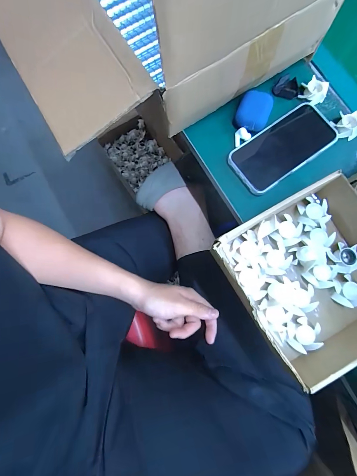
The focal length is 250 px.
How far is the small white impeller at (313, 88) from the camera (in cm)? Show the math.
Endpoints: (324, 80), (311, 105)
Real size ≈ 4.6 cm
Size in the image = √((324 − 311)² + (105 − 80)²) = 28 px
Depth = focal length × real size / size in the image = 250 × 4.6 / 28 = 41.1 cm
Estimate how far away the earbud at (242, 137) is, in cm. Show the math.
Endpoints: (234, 145), (251, 134)
Real size ≈ 3.2 cm
Size in the image = √((251 − 234)² + (145 − 134)²) = 20 px
Depth = focal length × real size / size in the image = 250 × 3.2 / 20 = 40.0 cm
